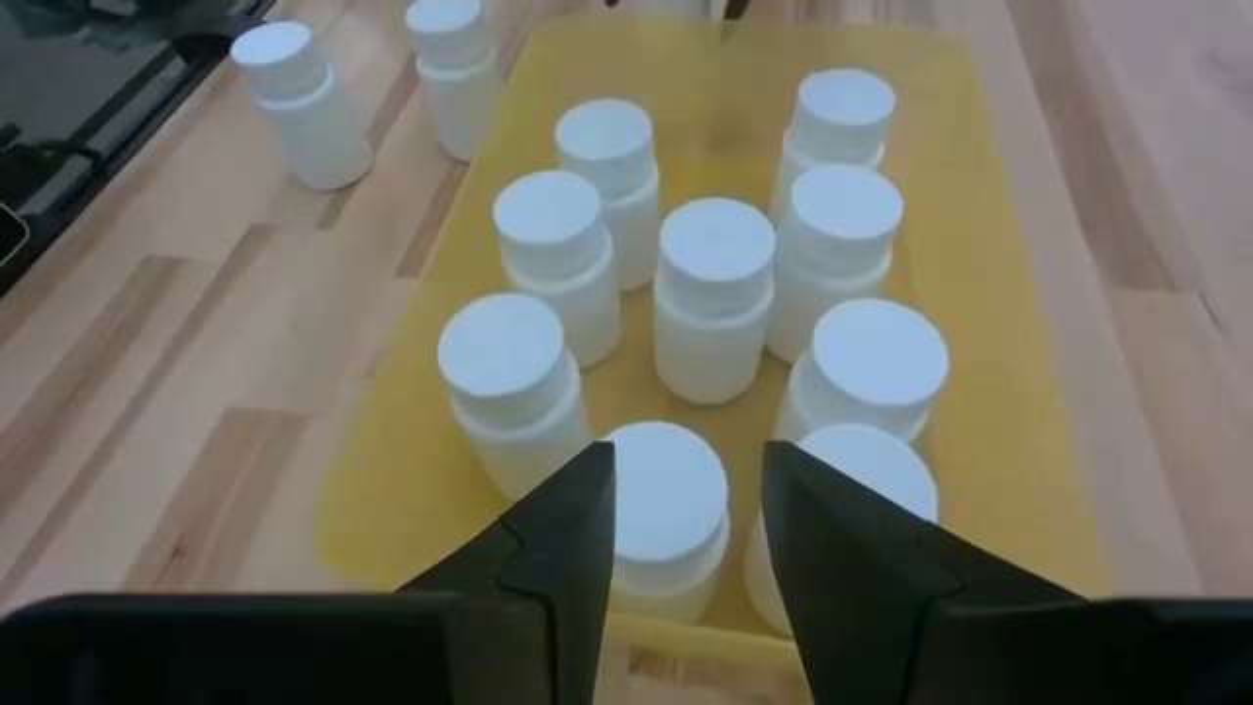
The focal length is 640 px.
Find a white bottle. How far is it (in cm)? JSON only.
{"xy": [302, 100], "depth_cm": 29.1}
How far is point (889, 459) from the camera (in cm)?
15.2
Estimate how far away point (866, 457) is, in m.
0.153
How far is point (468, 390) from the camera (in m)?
0.170
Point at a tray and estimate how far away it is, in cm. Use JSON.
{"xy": [711, 77], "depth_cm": 29.5}
